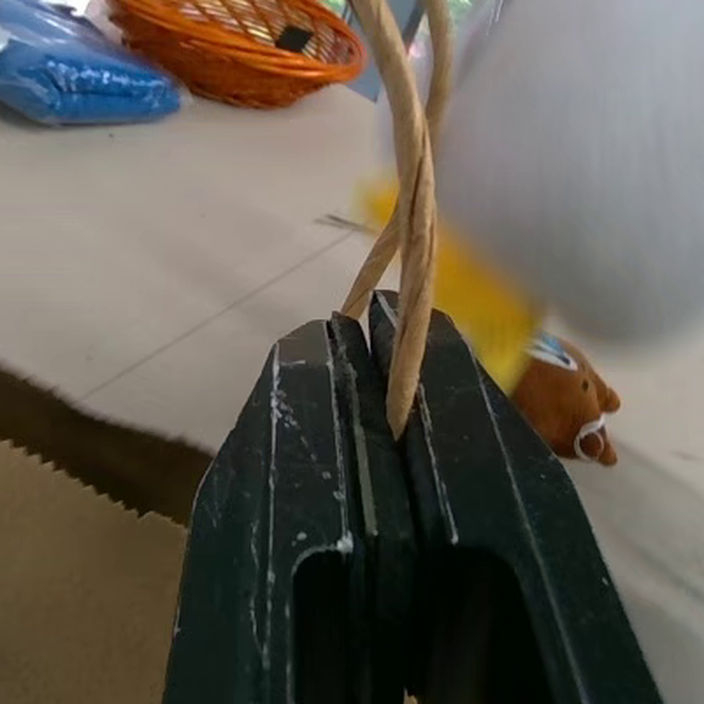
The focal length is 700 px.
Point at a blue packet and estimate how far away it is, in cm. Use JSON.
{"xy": [69, 76], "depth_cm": 46.5}
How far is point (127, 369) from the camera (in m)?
0.332
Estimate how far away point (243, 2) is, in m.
0.729
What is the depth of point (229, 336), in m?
0.378
